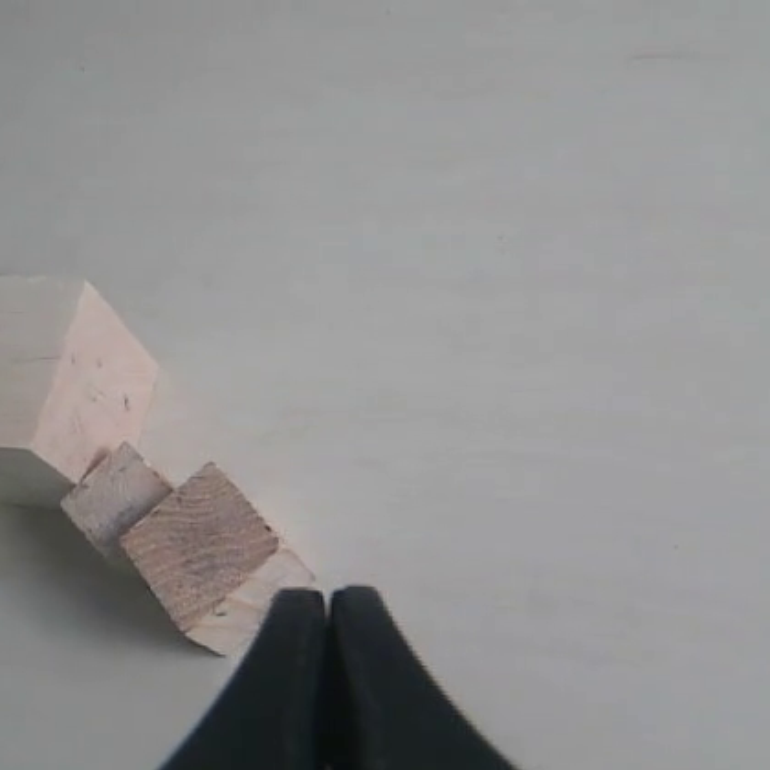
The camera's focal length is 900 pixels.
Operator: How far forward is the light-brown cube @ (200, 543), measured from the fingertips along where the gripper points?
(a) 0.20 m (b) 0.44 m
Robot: (a)
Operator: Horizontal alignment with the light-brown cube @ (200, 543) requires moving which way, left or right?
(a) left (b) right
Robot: (a)
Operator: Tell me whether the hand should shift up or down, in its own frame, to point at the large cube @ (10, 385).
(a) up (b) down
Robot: (b)
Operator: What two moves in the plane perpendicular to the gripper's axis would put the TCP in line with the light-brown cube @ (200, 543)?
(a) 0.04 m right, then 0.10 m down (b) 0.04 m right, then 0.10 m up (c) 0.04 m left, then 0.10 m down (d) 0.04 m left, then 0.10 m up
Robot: (c)
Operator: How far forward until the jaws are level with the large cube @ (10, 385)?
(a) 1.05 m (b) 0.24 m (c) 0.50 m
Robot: (b)
